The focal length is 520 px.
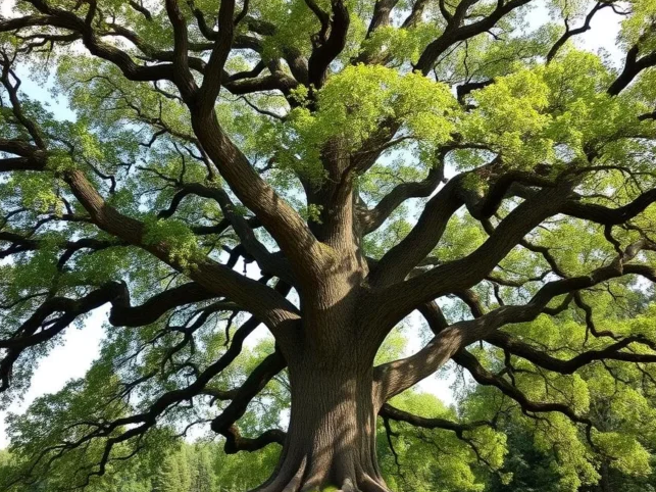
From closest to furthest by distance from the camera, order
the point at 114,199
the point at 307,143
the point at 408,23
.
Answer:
the point at 307,143, the point at 114,199, the point at 408,23

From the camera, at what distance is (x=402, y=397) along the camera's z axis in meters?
28.7

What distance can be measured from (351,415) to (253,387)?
11.3 feet

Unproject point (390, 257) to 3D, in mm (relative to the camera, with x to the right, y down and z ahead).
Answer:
(1262, 245, 10678)

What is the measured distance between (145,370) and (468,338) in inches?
351

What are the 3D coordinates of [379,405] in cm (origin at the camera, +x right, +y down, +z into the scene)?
(96, 304, 983)

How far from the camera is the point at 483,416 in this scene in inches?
622

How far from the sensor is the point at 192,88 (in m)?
7.92

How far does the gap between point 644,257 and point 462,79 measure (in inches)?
335

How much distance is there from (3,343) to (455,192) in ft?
32.0

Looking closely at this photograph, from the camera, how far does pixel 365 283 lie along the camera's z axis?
1017 centimetres

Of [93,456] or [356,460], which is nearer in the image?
[356,460]

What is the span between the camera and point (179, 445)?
14.6 meters

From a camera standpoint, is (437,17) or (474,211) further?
(437,17)

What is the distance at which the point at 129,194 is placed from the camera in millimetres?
10105

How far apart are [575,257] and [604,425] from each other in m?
18.1

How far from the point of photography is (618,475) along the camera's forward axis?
26993 mm

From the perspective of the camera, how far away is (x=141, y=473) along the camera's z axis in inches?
552

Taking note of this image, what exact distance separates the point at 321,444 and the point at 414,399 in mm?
21647

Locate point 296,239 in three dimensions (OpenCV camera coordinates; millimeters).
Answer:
(-537, -108, 8736)

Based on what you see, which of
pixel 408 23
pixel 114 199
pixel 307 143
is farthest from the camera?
pixel 408 23

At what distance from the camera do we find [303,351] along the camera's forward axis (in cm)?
941

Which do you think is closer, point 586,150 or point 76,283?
point 586,150
